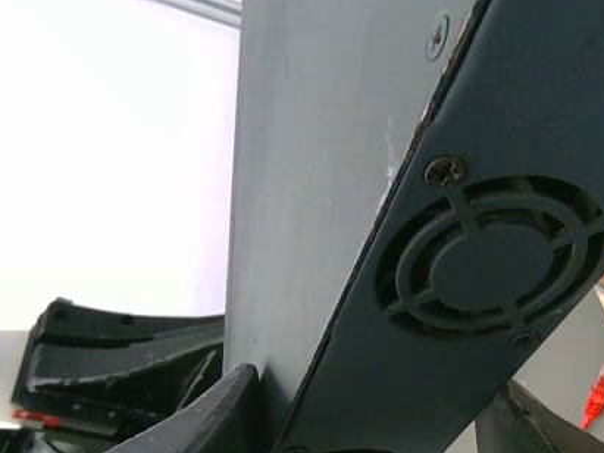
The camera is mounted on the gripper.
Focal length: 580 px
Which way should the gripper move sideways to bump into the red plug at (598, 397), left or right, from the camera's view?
right
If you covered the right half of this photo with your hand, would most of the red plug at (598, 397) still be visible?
no
